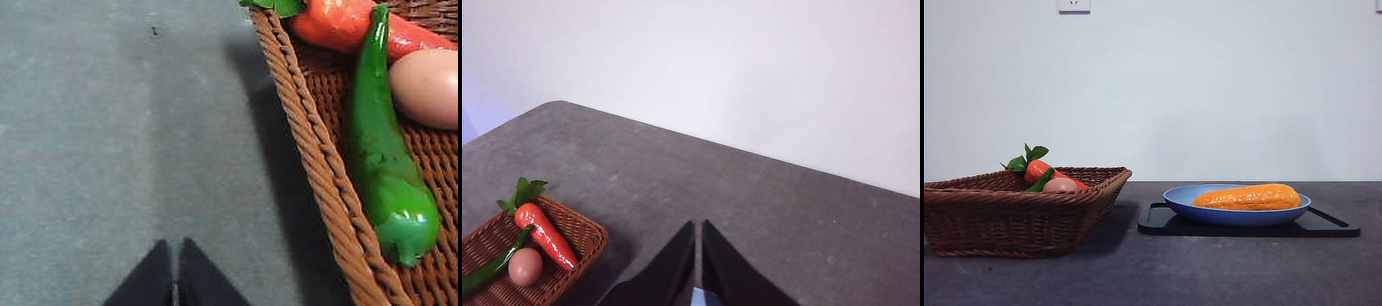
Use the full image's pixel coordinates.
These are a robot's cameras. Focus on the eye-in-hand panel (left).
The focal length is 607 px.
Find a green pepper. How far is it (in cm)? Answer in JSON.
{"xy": [387, 156], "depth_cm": 28.0}
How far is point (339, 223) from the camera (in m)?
0.212
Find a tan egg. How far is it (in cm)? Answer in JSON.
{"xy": [443, 87], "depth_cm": 32.7}
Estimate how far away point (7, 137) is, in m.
0.357
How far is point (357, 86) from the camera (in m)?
0.339
